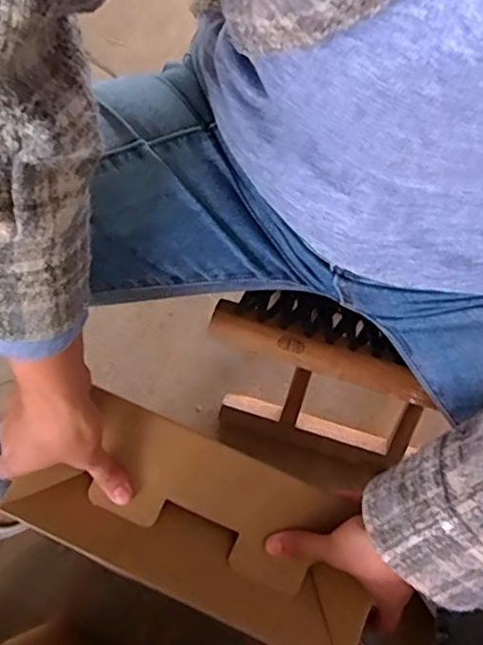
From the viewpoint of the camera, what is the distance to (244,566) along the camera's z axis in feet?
1.56

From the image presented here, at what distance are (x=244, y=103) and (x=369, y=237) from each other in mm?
117

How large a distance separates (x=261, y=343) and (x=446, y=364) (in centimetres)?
15.8

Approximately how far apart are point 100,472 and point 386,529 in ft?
0.72

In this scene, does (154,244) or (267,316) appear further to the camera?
(267,316)

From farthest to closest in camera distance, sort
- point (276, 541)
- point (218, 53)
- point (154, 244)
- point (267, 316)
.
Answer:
point (267, 316)
point (276, 541)
point (154, 244)
point (218, 53)

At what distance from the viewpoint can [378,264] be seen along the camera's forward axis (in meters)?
0.38

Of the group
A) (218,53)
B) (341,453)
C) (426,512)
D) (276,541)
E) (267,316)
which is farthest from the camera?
(341,453)

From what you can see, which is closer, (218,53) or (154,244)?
(218,53)

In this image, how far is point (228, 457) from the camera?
0.51 m

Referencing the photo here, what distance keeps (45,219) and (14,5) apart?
0.11 m

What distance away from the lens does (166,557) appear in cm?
47.2

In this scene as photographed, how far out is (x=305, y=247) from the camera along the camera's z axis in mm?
421

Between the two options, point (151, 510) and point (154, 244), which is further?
point (151, 510)

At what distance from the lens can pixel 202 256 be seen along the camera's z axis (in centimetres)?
44.2

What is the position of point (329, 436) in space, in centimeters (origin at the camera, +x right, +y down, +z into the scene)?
(12.1, 15.7, 81.8)

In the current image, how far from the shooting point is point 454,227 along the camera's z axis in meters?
0.35

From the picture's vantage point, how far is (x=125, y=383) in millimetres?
857

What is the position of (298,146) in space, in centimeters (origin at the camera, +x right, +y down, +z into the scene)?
(3.5, -10.8, 36.8)

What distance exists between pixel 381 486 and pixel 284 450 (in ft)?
1.43

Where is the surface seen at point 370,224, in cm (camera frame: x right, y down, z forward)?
(7.7, -5.8, 35.6)

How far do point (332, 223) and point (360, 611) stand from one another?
0.30m

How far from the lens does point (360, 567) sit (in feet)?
1.40
